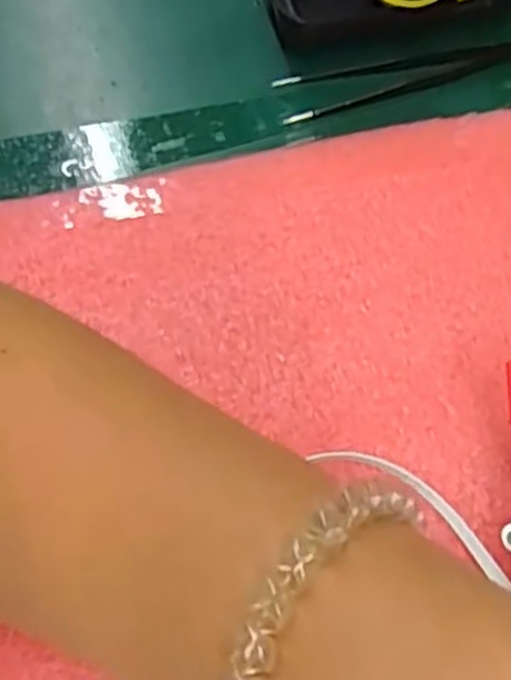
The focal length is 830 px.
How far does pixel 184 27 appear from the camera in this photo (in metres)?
0.34

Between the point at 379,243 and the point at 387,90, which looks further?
the point at 387,90

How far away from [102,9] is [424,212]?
0.16 metres

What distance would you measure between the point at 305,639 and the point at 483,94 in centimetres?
25.2

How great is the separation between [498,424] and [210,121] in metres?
0.16

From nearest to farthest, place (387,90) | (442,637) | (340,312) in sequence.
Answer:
(442,637) → (340,312) → (387,90)

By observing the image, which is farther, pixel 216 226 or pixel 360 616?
pixel 216 226

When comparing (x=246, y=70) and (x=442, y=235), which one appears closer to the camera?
(x=442, y=235)

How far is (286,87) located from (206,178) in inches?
2.21

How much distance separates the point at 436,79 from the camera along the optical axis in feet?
1.07

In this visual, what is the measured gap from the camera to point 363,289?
28.7 centimetres

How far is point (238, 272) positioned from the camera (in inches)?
11.39

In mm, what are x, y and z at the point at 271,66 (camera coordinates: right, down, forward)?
(6, -110, 327)

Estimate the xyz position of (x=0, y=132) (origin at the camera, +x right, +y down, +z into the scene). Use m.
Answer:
(-0.100, -0.081, 0.321)

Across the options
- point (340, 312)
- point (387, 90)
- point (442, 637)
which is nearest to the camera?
point (442, 637)

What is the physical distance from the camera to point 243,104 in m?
0.33

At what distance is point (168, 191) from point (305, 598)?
0.619 ft

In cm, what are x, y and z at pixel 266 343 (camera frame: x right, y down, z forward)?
(0.4, 0.1, 28.2)

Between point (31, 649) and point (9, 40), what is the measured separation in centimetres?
23.2

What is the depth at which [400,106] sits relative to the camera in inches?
12.80

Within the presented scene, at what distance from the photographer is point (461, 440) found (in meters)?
0.27

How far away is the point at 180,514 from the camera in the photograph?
0.16 meters

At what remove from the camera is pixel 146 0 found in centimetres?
33.9
